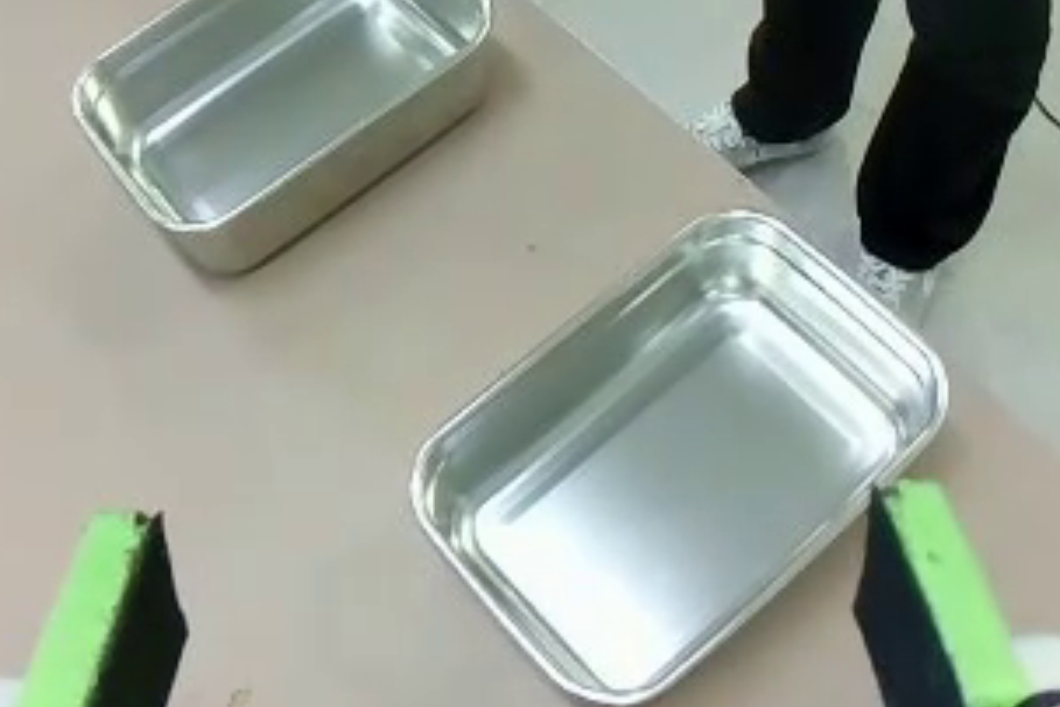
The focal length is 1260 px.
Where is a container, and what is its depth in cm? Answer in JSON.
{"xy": [687, 446], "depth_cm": 49.8}
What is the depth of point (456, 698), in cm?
45.6
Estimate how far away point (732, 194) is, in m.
0.562
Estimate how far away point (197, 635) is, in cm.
48.4
